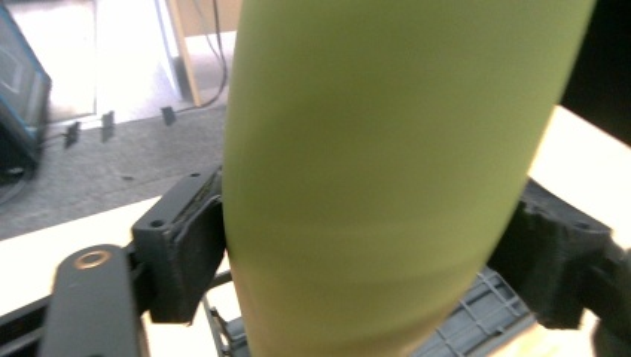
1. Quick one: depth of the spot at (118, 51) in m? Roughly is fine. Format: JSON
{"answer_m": 1.9}
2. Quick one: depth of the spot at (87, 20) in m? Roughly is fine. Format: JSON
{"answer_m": 2.1}
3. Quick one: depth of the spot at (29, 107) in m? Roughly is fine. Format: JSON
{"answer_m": 1.3}
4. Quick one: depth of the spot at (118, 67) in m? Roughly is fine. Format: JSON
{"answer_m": 1.7}
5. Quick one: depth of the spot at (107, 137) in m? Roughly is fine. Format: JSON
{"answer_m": 1.4}
